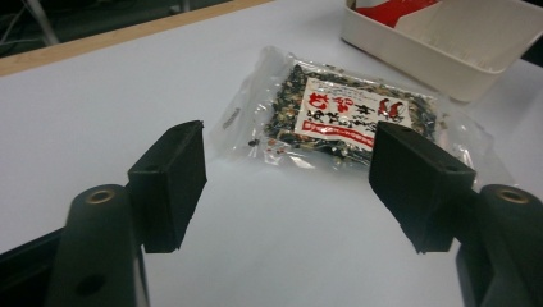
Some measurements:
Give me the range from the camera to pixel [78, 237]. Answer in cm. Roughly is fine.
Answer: Close to 6 centimetres.
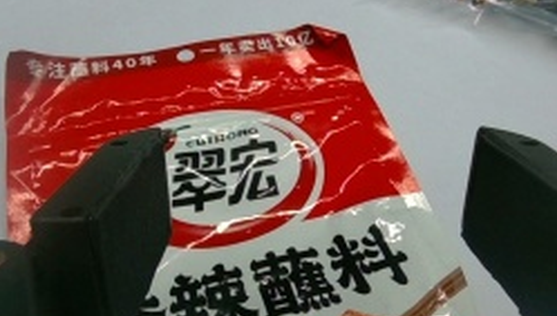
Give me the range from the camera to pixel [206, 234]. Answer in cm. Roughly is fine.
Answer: Close to 18 centimetres.
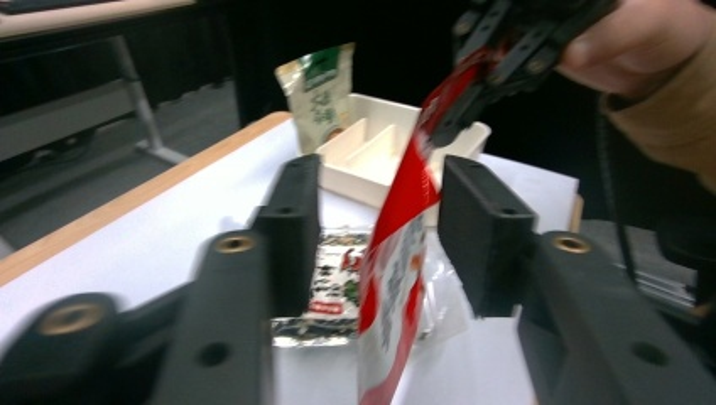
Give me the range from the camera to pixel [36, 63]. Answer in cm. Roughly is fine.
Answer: Close to 168 centimetres.
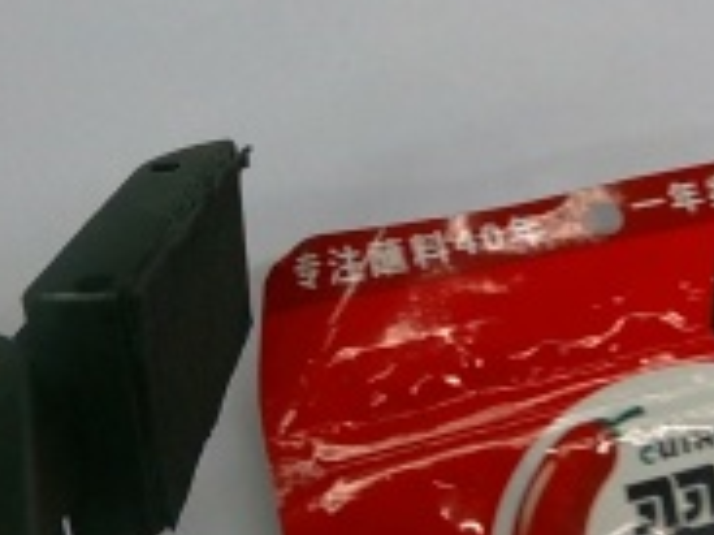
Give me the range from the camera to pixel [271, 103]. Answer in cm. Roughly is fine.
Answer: Close to 20 centimetres.
